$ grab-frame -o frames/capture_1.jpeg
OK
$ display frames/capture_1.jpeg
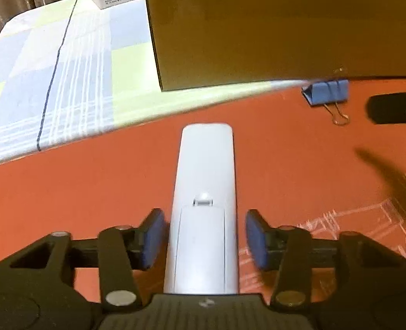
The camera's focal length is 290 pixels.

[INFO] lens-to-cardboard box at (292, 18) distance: 215 mm.
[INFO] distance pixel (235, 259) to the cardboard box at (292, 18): 195 mm.
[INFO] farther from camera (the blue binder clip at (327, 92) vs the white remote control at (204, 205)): The blue binder clip.
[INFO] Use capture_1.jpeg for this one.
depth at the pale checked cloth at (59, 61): 319 mm.
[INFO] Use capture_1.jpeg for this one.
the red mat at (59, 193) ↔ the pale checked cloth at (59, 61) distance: 207 mm.
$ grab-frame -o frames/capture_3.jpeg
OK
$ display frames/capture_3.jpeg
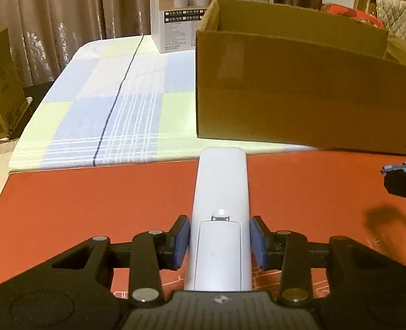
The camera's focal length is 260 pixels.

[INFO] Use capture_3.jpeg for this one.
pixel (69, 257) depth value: 80 mm.
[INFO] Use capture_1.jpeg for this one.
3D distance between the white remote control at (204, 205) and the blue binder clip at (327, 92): 162 mm.
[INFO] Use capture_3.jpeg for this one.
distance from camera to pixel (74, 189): 250 mm.
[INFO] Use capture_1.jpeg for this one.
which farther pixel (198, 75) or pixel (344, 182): Pixel (198, 75).
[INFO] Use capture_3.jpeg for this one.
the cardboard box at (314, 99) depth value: 248 mm.
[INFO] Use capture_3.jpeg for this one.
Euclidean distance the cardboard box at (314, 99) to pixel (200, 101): 122 mm.
